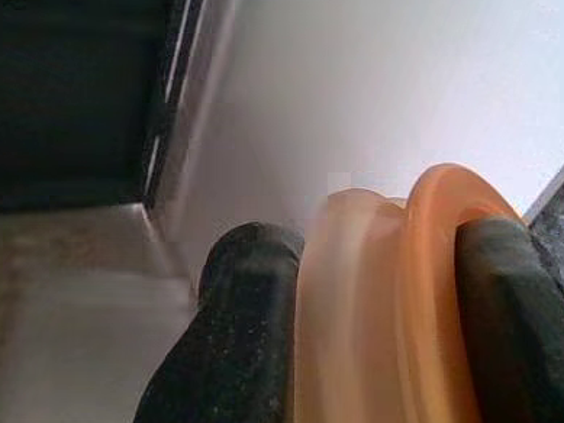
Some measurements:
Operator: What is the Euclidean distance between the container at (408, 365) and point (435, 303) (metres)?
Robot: 0.009 m
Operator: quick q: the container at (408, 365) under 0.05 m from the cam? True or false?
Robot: false
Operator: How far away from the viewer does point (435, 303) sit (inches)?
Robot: 2.8 in
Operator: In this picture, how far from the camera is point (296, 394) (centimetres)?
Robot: 6.9 cm
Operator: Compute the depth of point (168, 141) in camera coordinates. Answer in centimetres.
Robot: 117.3 cm
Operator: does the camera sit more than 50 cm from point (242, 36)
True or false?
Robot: true
